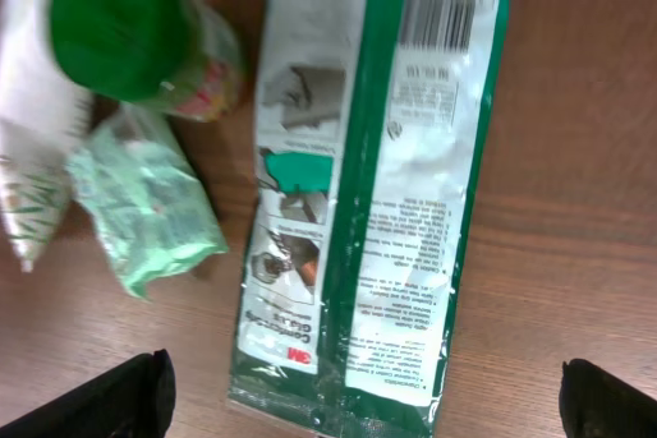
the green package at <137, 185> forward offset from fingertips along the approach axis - 17.5cm
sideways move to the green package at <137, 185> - left: 14.0cm
